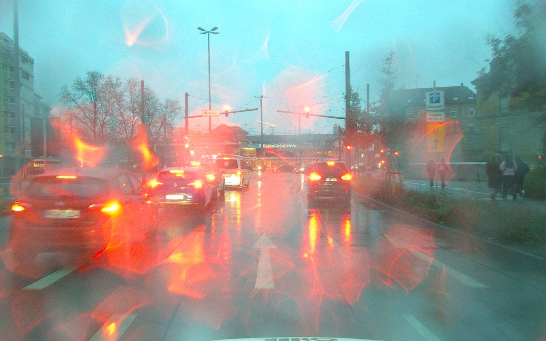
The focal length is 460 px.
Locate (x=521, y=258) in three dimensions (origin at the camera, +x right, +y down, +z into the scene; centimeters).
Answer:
(428, 151, 804)

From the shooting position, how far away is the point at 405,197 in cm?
1462

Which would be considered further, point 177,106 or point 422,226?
point 177,106

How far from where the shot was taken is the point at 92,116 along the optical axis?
271 inches

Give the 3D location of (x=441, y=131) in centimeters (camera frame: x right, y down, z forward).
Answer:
(514, -109, 1438)

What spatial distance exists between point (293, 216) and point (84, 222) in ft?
43.5

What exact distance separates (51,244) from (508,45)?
8272 mm

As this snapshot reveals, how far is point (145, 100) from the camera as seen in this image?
3776 cm

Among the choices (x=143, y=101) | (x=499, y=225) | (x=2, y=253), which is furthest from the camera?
(x=143, y=101)

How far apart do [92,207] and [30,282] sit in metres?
1.25

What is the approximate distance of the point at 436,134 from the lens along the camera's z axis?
14.4 meters

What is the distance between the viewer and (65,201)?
6.67 m

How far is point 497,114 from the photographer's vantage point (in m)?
13.8

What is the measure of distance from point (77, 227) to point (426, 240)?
35.5 feet

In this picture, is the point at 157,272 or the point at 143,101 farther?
the point at 143,101

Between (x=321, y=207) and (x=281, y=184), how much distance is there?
1.91m

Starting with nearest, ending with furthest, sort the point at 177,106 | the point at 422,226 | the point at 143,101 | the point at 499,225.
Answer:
1. the point at 499,225
2. the point at 422,226
3. the point at 143,101
4. the point at 177,106

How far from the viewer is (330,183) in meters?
19.3

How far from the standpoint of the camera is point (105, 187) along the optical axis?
6.96 m

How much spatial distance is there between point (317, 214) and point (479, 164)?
722cm

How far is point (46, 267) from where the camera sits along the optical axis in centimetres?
644

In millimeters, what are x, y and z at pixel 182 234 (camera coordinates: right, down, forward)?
(-2897, 1948, 14069)

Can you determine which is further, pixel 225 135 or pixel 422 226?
pixel 225 135
